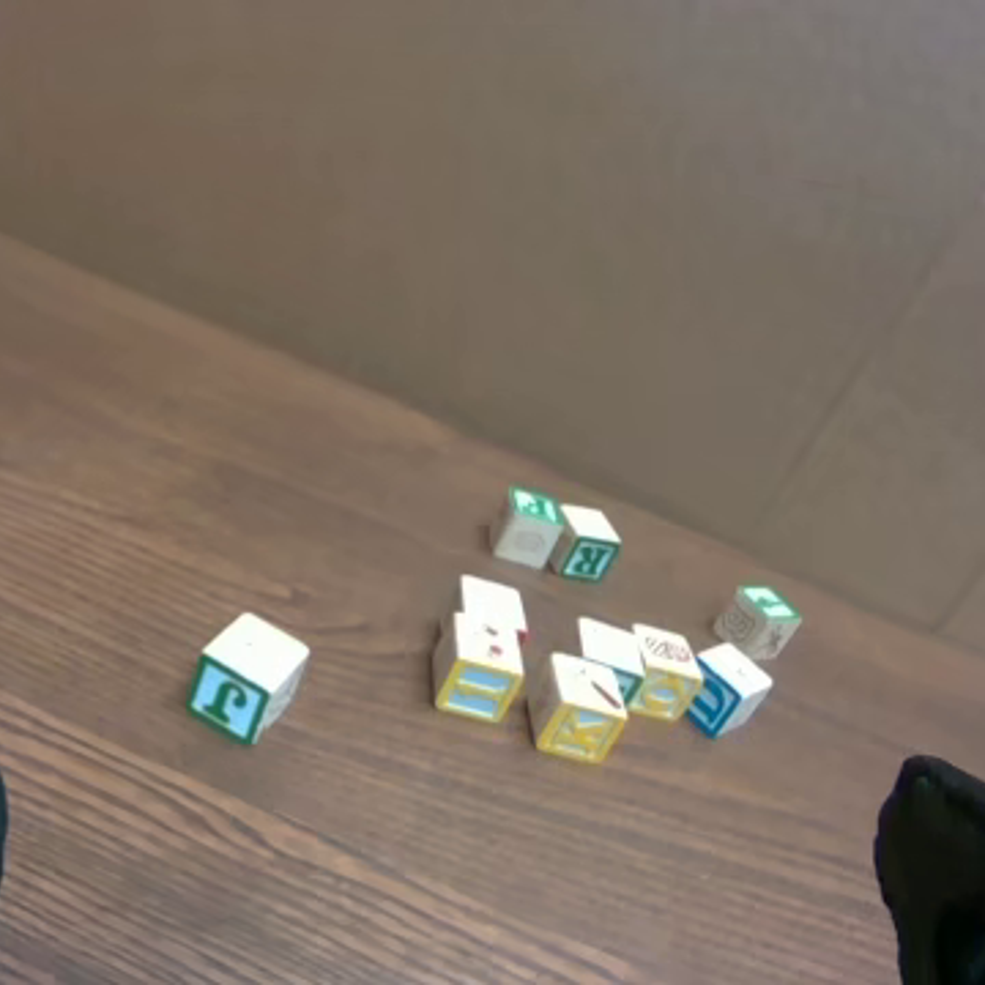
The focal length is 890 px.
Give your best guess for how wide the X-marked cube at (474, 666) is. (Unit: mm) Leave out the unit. 38
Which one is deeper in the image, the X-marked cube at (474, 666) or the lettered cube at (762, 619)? lettered cube
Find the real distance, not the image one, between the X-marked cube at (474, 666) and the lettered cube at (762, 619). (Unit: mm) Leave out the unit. 209
